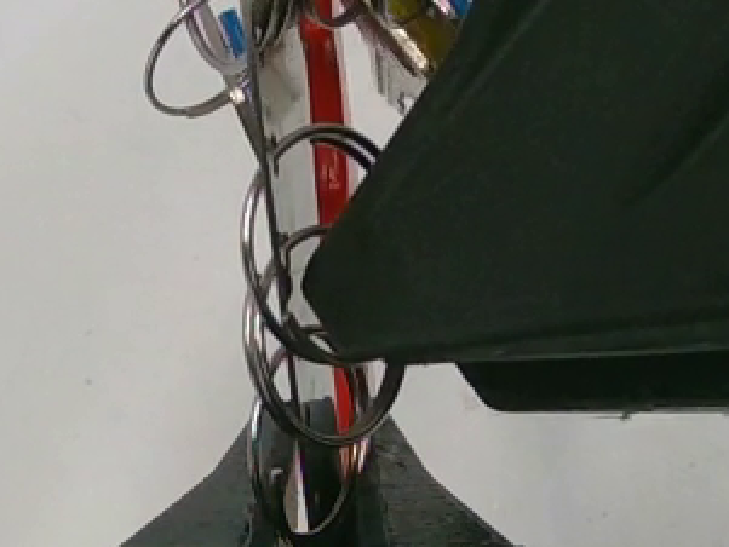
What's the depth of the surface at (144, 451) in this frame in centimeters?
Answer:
49.3
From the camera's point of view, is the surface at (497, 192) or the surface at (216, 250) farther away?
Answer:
surface at (216, 250)
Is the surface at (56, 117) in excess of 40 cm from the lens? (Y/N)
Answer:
Y
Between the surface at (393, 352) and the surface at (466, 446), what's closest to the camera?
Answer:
surface at (393, 352)
